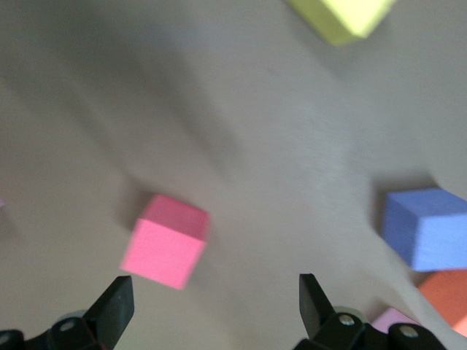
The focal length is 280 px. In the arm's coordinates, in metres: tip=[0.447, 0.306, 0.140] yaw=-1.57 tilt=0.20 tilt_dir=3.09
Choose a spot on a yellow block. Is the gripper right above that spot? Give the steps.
Yellow block: at (343, 21)
Where the gripper would land: (225, 189)
Gap right in the image ≈ 0.089 m
Gap up in the image ≈ 0.150 m
Image right, in the arm's axes = (cos(yaw), sin(yaw)) = (cos(-1.57), sin(-1.57)) = (0.001, -1.000)
Image up, in the arm's axes = (-sin(yaw), cos(yaw)) = (1.000, 0.001)
Move = gap right × image right + gap up × image up = 0.089 × (0.001, -1.000) + 0.150 × (1.000, 0.001) = (0.150, -0.089) m
Goal = tip + move = (0.447, 0.306) + (0.150, -0.089) = (0.597, 0.217) m
Distance to move = √(0.150² + (-0.089)²) = 0.174 m
Lined up (within 0.02 m)? 0.174 ≥ 0.02, so no
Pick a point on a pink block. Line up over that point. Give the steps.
Pink block: at (171, 231)
Where the gripper would land: (225, 189)
Gap right in the image ≈ -0.046 m
Gap up in the image ≈ -0.018 m
Image right, in the arm's axes = (cos(yaw), sin(yaw)) = (cos(-1.57), sin(-1.57)) = (0.001, -1.000)
Image up, in the arm's axes = (-sin(yaw), cos(yaw)) = (1.000, 0.001)
Move = gap right × image right + gap up × image up = -0.046 × (0.001, -1.000) + (-0.018) × (1.000, 0.001) = (-0.018, 0.046) m
Goal = tip + move = (0.447, 0.306) + (-0.018, 0.046) = (0.429, 0.352) m
Distance to move = √((-0.018)² + 0.046²) = 0.049 m
Already lined up (within 0.02 m)? 0.049 ≥ 0.02, so no
